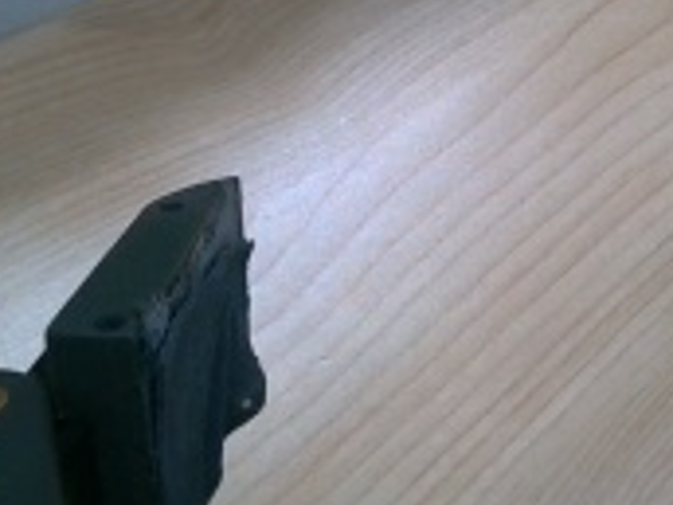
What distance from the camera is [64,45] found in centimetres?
19.6

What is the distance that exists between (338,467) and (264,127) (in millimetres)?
80

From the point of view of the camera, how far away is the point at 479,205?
210 mm

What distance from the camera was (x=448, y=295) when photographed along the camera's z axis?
0.650 ft

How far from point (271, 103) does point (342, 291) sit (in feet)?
0.162

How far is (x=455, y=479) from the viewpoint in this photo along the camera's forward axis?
0.182m

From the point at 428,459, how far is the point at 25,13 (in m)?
0.131

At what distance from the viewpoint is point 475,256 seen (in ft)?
0.669

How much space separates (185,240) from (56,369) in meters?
0.020

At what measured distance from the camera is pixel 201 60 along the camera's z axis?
0.204 meters

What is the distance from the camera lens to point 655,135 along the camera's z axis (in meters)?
0.235

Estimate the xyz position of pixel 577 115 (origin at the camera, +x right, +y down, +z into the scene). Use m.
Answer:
(0.067, -0.038, 0.230)

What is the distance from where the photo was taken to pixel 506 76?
22.8cm

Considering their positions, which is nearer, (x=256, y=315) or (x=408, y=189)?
(x=256, y=315)

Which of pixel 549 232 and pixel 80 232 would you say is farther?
pixel 549 232

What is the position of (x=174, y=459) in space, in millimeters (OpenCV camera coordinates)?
(-15, 19, 82)

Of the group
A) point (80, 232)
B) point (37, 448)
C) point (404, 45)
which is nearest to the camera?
point (37, 448)

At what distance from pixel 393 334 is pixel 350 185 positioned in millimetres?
37

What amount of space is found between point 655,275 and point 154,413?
6.78 inches

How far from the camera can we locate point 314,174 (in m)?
0.201

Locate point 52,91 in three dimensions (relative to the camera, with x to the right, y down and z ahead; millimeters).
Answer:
(-62, -35, 190)

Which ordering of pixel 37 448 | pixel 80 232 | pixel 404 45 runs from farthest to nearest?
pixel 404 45 → pixel 80 232 → pixel 37 448
